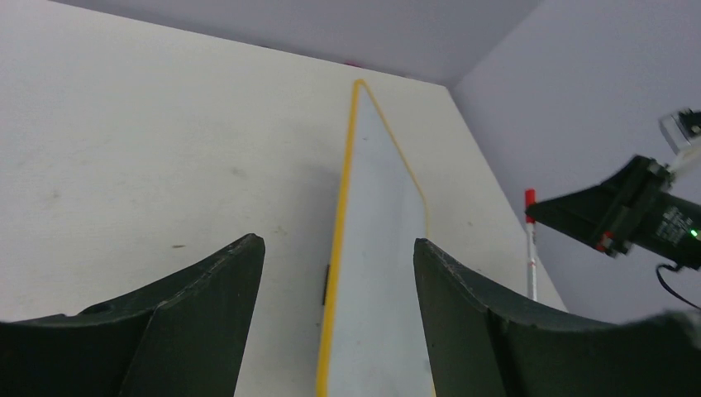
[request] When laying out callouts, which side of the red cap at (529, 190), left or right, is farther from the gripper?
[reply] right
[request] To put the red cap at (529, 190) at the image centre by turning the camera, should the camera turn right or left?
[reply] right
